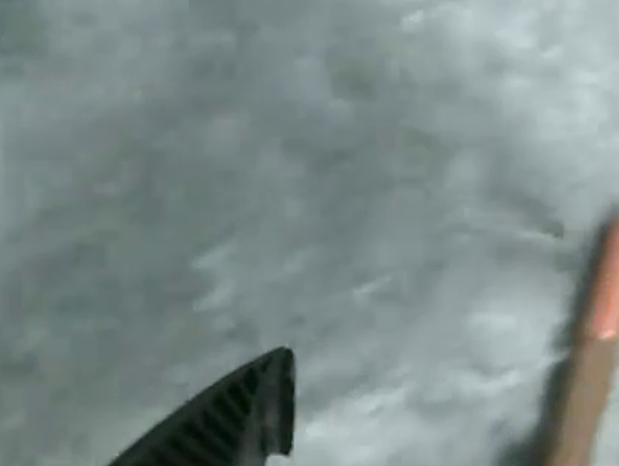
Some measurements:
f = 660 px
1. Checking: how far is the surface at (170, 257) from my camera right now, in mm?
Looks like 147 mm.
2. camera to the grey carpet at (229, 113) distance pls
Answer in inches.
It's about 5.9 in away.
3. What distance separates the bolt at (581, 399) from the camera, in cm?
Close to 14.6 cm.
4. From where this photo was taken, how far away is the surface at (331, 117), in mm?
It's about 152 mm away.
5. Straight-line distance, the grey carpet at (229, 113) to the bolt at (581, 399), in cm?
They're about 10.2 cm apart.
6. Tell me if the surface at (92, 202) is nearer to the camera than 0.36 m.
yes
